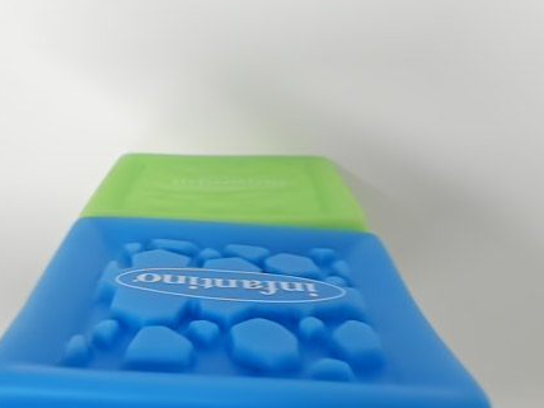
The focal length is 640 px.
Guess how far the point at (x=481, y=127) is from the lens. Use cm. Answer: 16.6 centimetres
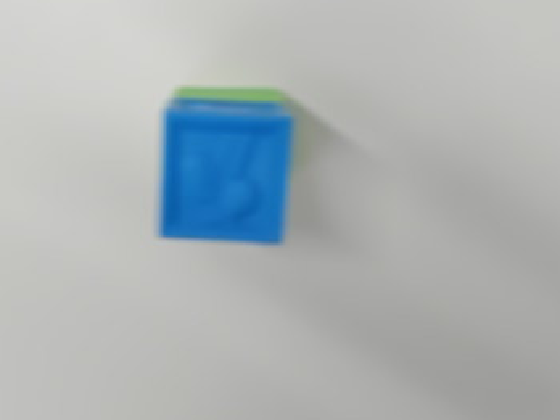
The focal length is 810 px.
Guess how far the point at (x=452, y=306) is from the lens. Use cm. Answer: 46.7 centimetres
